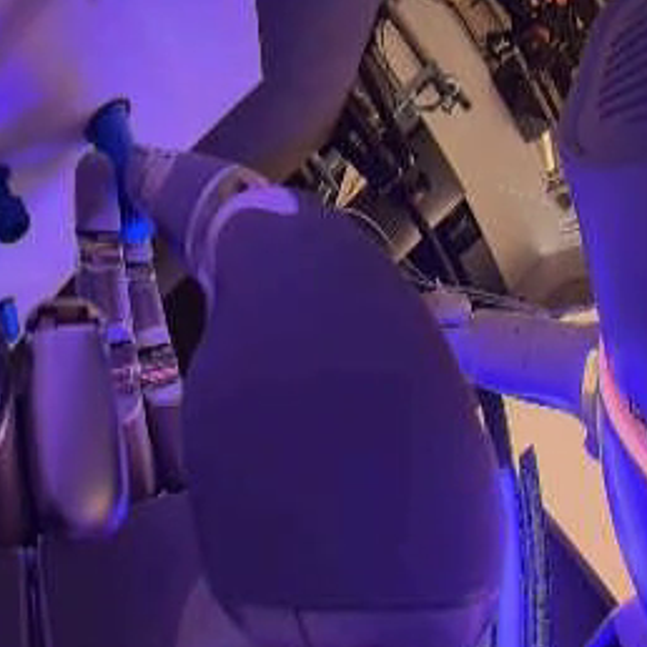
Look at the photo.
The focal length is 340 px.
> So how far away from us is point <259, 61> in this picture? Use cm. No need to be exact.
I'd say 19 centimetres.
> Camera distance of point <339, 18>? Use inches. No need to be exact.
9 inches.
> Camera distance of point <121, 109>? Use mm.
Point <121, 109> sits about 104 millimetres away.
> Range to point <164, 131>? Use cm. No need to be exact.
I'd estimate 16 centimetres.
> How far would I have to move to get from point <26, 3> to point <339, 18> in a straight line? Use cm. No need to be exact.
roughly 24 centimetres
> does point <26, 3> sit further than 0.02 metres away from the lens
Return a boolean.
true
